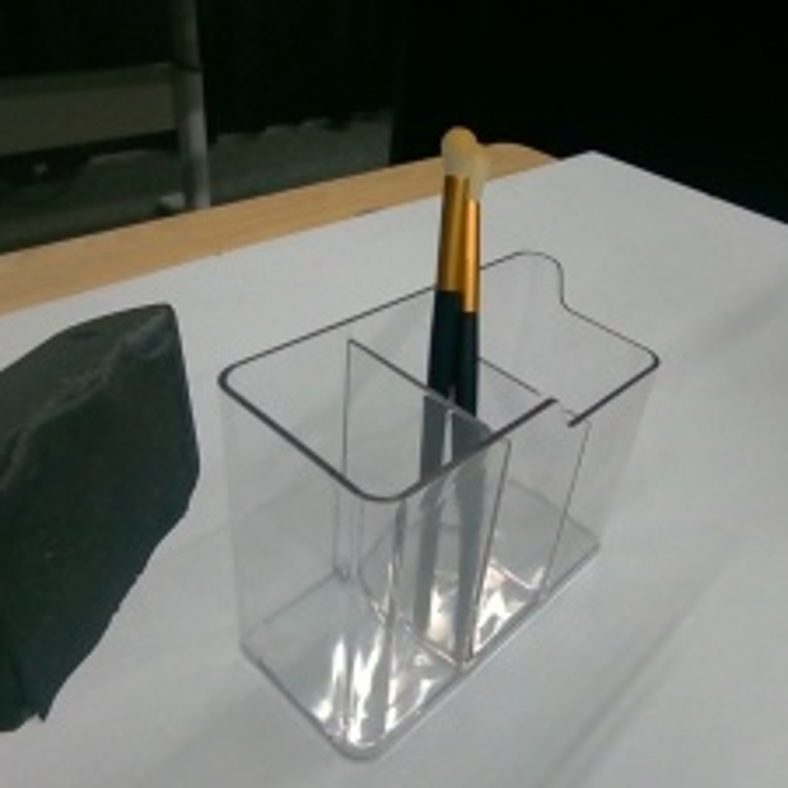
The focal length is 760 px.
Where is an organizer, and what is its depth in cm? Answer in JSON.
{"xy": [292, 527], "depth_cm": 17.8}
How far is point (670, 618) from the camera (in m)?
0.268
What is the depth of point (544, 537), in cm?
23.5
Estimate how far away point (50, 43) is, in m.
1.804
